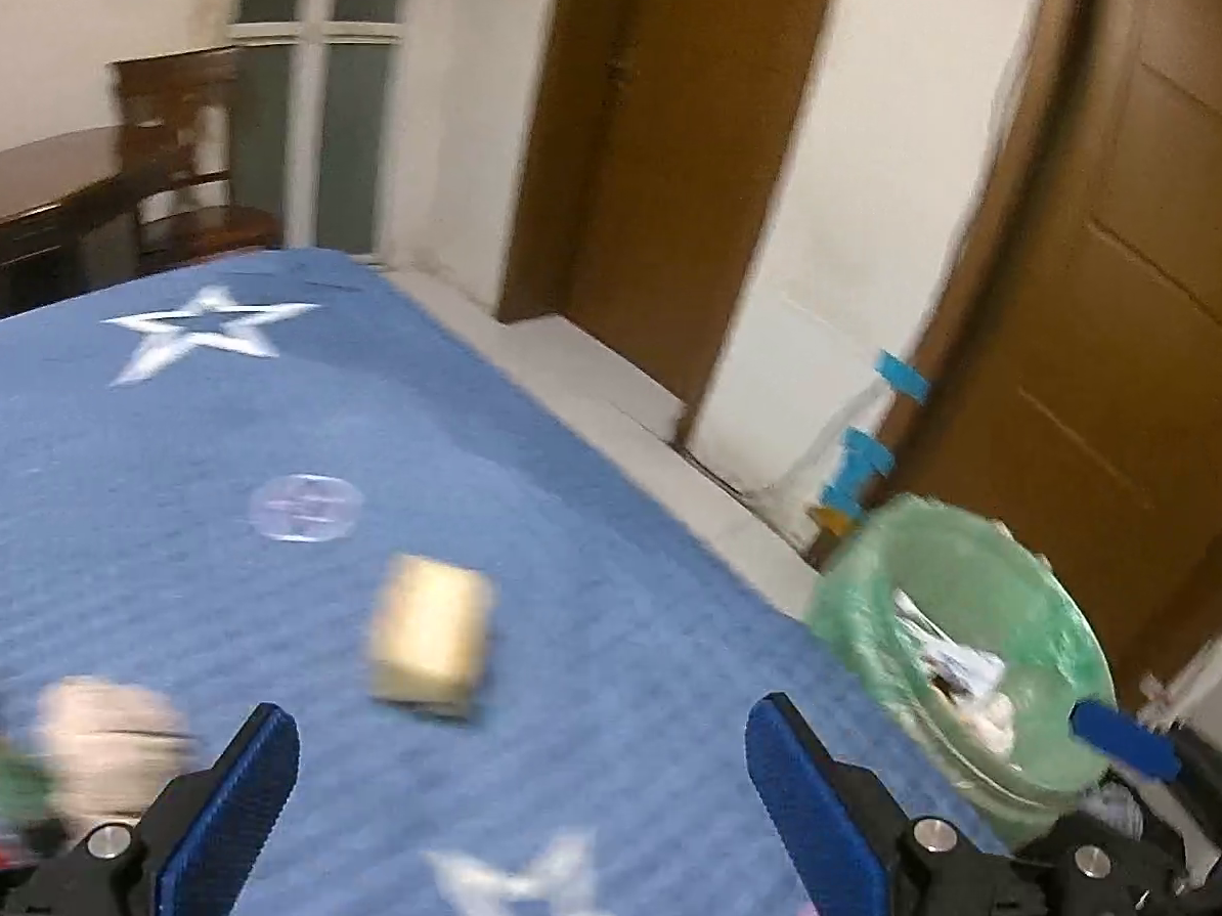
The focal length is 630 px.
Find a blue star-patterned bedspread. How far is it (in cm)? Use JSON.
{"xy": [314, 403], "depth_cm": 31.6}
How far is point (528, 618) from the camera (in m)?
0.232
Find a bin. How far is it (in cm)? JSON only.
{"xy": [857, 608], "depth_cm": 31.0}
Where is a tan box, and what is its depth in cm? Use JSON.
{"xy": [432, 639], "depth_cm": 19.5}
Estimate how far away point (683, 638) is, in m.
0.232
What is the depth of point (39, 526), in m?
0.224
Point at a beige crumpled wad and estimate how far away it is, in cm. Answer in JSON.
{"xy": [110, 741], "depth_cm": 14.0}
